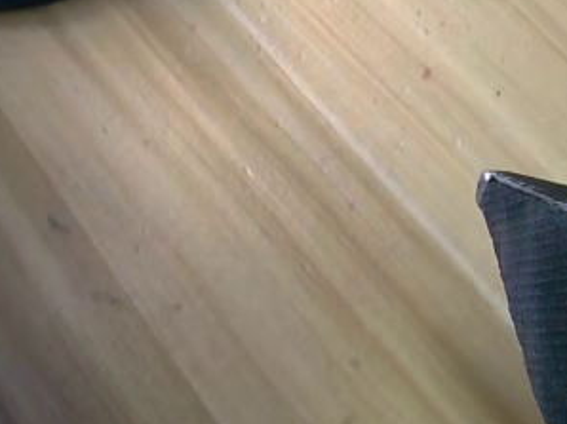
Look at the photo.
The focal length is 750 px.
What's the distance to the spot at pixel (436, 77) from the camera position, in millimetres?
227 millimetres.

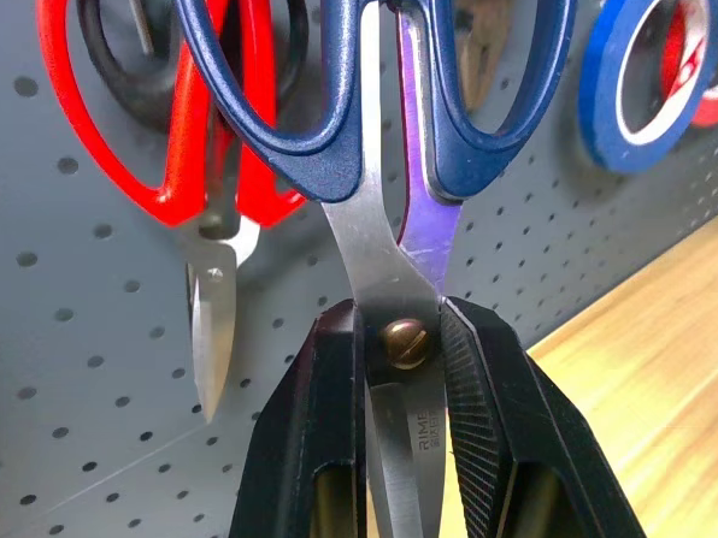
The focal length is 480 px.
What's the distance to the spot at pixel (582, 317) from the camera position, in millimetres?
361 millimetres.

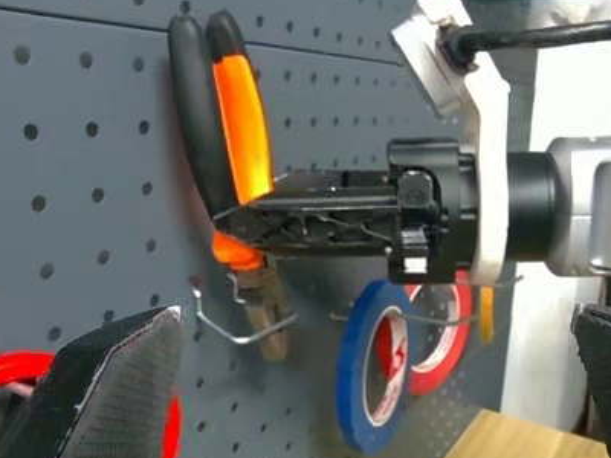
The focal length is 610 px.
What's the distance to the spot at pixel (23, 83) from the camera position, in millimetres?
200 millimetres.

